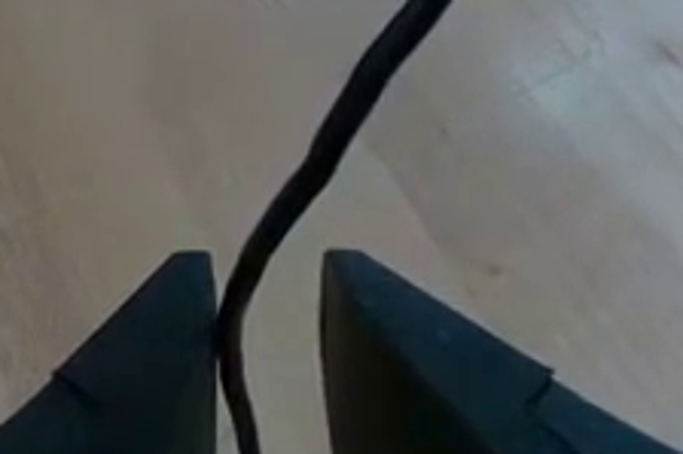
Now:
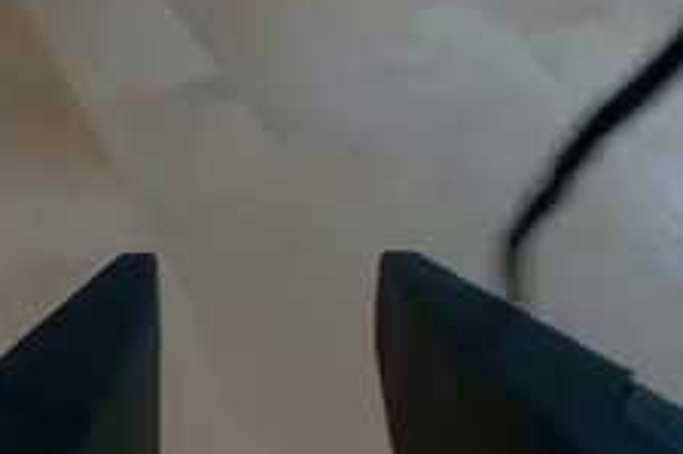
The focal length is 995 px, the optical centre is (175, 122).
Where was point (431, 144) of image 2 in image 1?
out of view
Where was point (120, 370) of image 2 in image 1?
on the gripper
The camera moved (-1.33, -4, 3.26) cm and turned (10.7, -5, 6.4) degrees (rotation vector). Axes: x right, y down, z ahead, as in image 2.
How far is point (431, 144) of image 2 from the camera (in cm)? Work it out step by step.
In image 1: out of view, so can't triangulate
Depth by eye ≈ 26.3 cm
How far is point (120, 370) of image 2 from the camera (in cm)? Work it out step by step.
In image 1: it moves with the camera, so can't triangulate
Depth by eye ≈ 7.6 cm
